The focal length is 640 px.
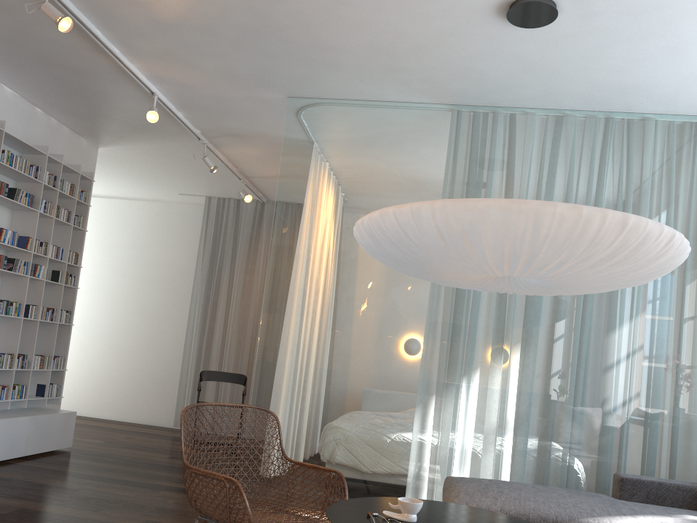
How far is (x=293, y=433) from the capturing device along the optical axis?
4.14 meters

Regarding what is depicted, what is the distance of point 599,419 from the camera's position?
3905mm

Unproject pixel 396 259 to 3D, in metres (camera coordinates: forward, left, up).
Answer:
(2.90, -0.22, 0.01)

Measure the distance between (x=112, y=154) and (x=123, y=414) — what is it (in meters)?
3.24

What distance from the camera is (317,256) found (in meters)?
4.33

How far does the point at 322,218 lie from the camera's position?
437 cm

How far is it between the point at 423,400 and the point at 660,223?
6.78ft

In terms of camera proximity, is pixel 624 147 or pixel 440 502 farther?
pixel 624 147

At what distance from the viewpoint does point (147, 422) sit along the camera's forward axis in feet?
25.2

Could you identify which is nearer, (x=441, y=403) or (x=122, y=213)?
(x=441, y=403)

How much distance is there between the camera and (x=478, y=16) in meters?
3.32

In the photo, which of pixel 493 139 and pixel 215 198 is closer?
pixel 493 139

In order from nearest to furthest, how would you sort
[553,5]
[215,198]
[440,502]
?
[440,502] < [553,5] < [215,198]

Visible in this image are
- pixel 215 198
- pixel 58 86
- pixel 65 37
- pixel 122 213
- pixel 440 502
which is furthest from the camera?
pixel 122 213

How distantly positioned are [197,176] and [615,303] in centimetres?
450

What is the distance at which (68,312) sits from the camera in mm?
5575

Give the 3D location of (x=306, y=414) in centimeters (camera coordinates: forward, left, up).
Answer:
(416, 28, -100)

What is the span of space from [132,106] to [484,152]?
8.94 feet

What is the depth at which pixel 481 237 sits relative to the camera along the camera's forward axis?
7.96 feet

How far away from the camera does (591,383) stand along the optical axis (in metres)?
3.95

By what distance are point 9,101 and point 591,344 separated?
457 centimetres

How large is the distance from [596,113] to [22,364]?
15.0 feet

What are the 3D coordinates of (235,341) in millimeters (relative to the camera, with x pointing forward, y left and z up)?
(7314, 1293, -921)
